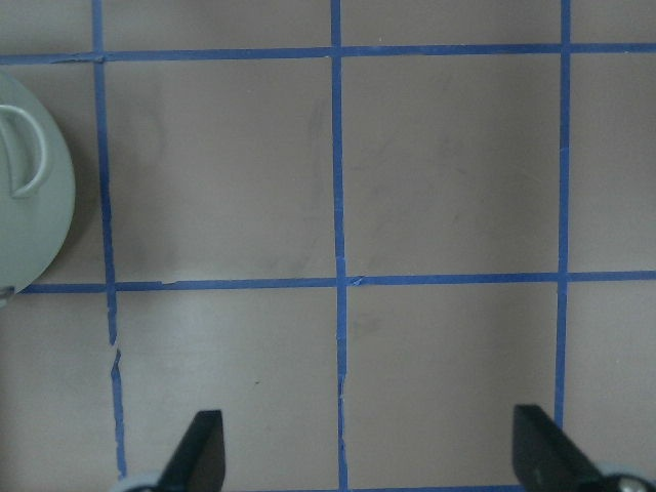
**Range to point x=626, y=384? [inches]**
approx. 20.5 in

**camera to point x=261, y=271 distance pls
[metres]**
approx. 0.503 m

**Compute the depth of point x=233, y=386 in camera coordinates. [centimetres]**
approx. 51.6 cm

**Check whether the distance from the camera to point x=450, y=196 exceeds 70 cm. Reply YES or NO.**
NO

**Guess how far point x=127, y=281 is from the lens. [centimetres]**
approx. 50.3 cm

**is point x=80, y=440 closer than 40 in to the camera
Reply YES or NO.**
YES

